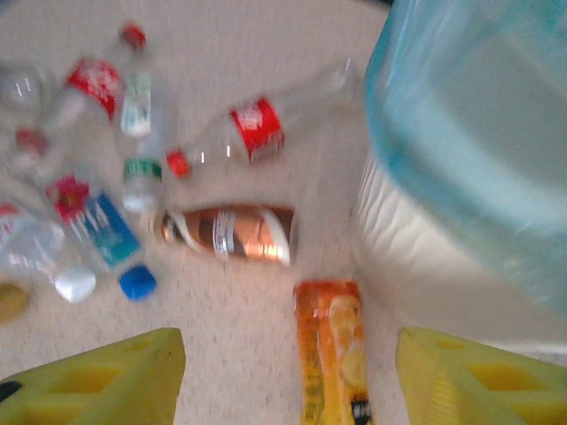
Ranked by vertical place in the image, with rank 1 nearest the top edge, which of the white cap seen at 75,282 or the bottle seen at 249,133 has the higher-numbered rank? Answer: the white cap
For the bottle seen at 249,133 to have a larger x coordinate than the white cap seen at 75,282, which way must the x-axis increase across the image: left or right? Answer: right
Would a person facing the camera see the white cap seen at 75,282 to the right of the bottle seen at 249,133? Answer: yes
